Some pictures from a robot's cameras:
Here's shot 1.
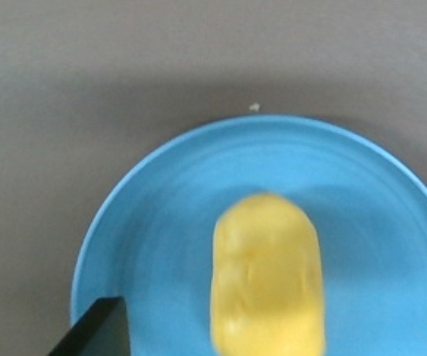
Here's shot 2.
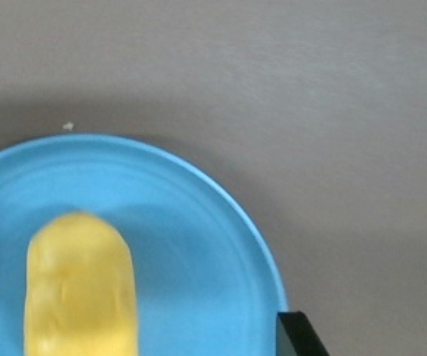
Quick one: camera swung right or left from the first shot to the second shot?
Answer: Right
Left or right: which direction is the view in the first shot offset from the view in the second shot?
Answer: Left
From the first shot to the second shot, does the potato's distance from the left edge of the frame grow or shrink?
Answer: Shrink
